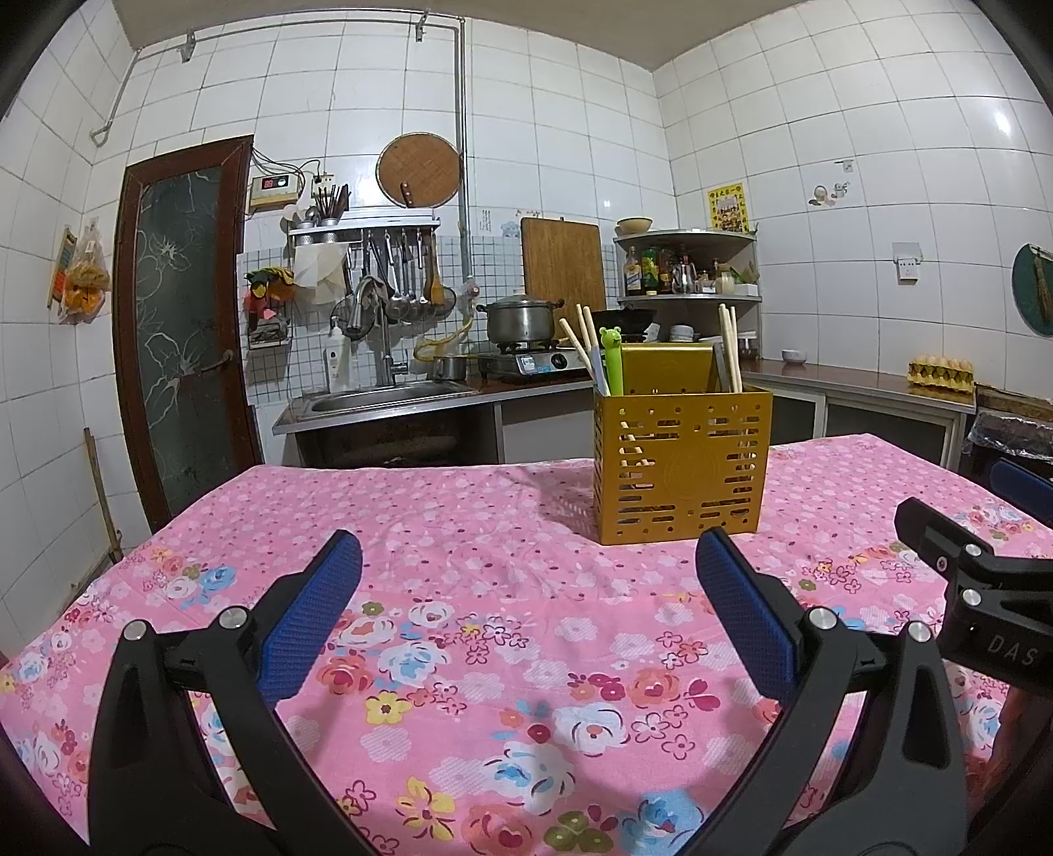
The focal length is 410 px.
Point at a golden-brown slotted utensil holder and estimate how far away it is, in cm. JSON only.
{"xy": [681, 464], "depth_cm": 31.6}
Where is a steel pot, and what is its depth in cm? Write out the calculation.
Location: (519, 320)
Opposite edges: (519, 294), (521, 342)
Apparent span = sqrt((521 - 519)^2 + (342 - 294)^2) = 48 px
True span ≈ 16.9 cm
Depth = focal length * true span / apparent span = 410 * 16.9 / 48 = 144.4 cm
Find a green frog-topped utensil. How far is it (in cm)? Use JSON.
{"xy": [611, 359], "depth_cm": 36.5}
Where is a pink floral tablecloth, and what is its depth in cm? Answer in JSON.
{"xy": [499, 560], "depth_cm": 31.7}
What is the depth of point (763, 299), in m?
1.758
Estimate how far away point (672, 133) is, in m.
1.960
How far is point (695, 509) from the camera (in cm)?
32.4
